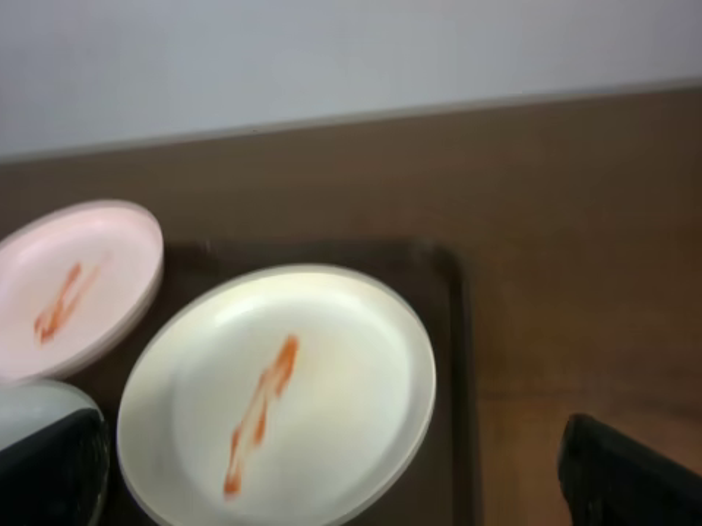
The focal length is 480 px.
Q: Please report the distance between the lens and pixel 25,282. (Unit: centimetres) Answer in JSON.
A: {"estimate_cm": 40.0}
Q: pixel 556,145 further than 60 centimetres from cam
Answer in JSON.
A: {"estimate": false}
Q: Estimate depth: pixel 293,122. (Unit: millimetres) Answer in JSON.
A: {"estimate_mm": 611}
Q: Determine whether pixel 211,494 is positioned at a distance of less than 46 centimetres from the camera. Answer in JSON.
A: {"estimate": true}
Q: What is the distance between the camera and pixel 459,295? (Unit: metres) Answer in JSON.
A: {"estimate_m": 0.331}
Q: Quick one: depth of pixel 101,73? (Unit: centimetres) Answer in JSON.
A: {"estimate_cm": 58.4}
